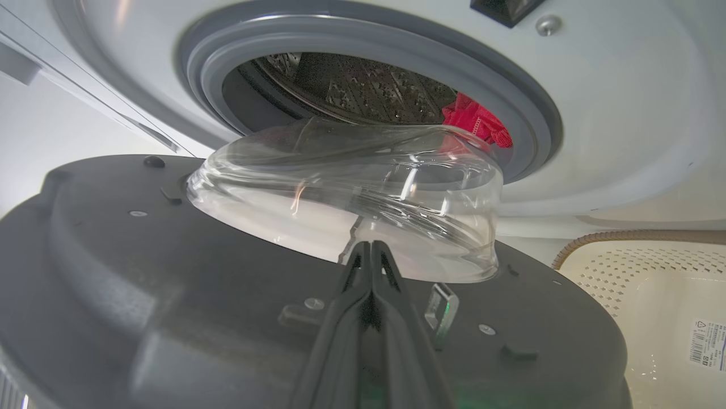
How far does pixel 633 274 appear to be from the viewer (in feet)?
1.131

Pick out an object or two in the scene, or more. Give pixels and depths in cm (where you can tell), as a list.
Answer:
- glass bowl (351, 193)
- basket (652, 272): 33.7 cm
- washing machine (624, 113)
- grey gasket (527, 108)
- clothes (476, 122)

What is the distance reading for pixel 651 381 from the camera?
34.1 centimetres
